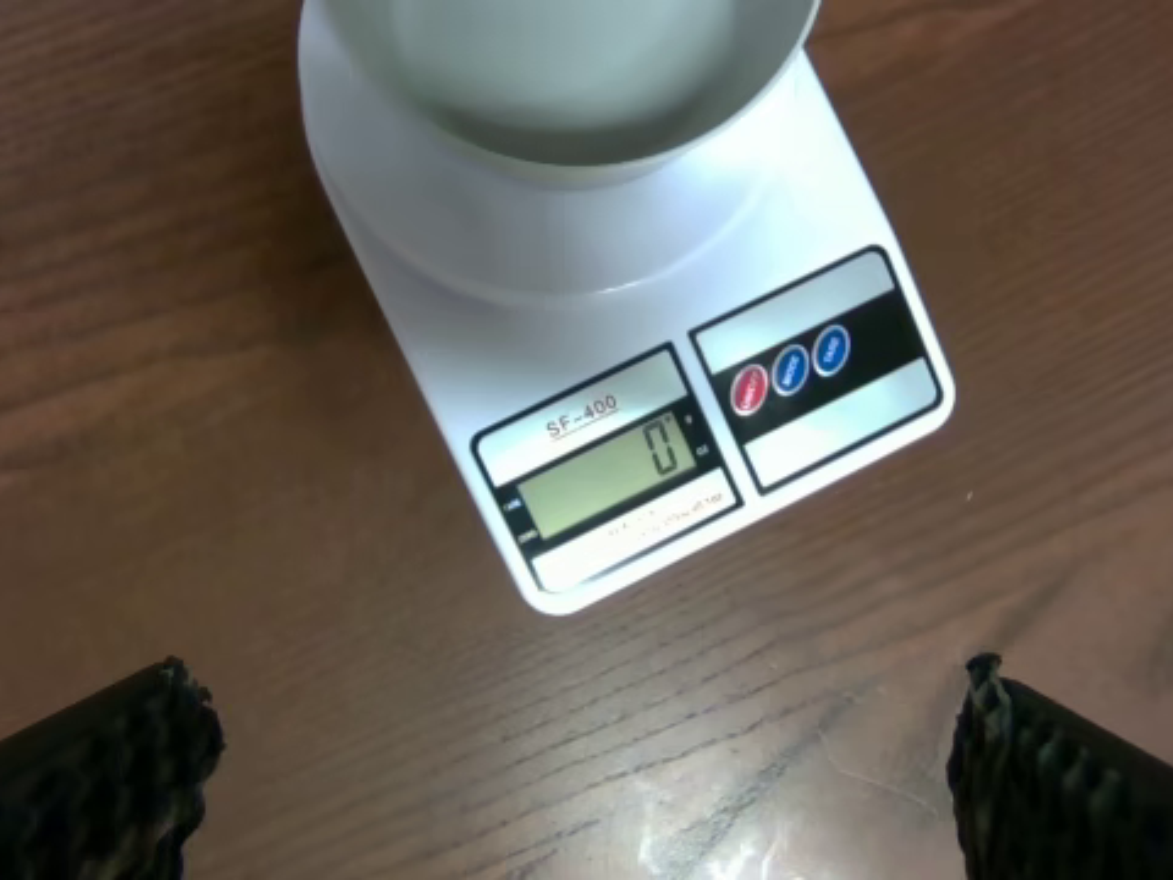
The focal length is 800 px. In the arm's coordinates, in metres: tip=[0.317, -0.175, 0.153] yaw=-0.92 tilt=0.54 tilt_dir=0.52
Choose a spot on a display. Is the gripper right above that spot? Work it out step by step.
Display: pixel (641, 460)
Spot straight below the gripper: (549, 591)
Gap right in the image ~ 0.027 m
Gap up in the image ~ 0.039 m
Image right, in the arm's axes = (cos(yaw), sin(yaw)) = (cos(-0.92), sin(-0.92)) = (0.606, -0.796)
Image up, in the arm's axes = (-sin(yaw), cos(yaw)) = (0.796, 0.606)
Move = gap right * image right + gap up * image up = 0.027 * (0.606, -0.796) + 0.039 * (0.796, 0.606) = (0.047, 0.002) m
New position = tip + move = (0.317, -0.175) + (0.047, 0.002) = (0.364, -0.173) m
Length of the move = sqrt(0.047**2 + 0.002**2) = 0.047 m
Lined up (within 0.02 m)? 0.047 >= 0.02, so no
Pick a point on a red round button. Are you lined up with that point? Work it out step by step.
Red round button: pixel (749, 389)
Spot straight below the gripper: (549, 591)
Gap right in the image ~ 0.060 m
Gap up in the image ~ 0.061 m
Image right, in the arm's axes = (cos(yaw), sin(yaw)) = (cos(-0.92), sin(-0.92)) = (0.606, -0.796)
Image up, in the arm's axes = (-sin(yaw), cos(yaw)) = (0.796, 0.606)
Move = gap right * image right + gap up * image up = 0.060 * (0.606, -0.796) + 0.061 * (0.796, 0.606) = (0.085, -0.011) m
New position = tip + move = (0.317, -0.175) + (0.085, -0.011) = (0.402, -0.186) m
Length of the move = sqrt(0.085**2 + (-0.011)**2) = 0.086 m
Lined up (within 0.02 m)? 0.086 >= 0.02, so no
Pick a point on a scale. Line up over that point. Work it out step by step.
Scale: pixel (663, 328)
Spot straight below the gripper: (549, 591)
Gap right in the image ~ 0.034 m
Gap up in the image ~ 0.079 m
Image right, in the arm's axes = (cos(yaw), sin(yaw)) = (cos(-0.92), sin(-0.92)) = (0.606, -0.796)
Image up, in the arm's axes = (-sin(yaw), cos(yaw)) = (0.796, 0.606)
Move = gap right * image right + gap up * image up = 0.034 * (0.606, -0.796) + 0.079 * (0.796, 0.606) = (0.083, 0.021) m
New position = tip + move = (0.317, -0.175) + (0.083, 0.021) = (0.400, -0.154) m
Length of the move = sqrt(0.083**2 + 0.021**2) = 0.086 m
Lined up before the move (within 0.02 m)? 0.086 >= 0.02, so no
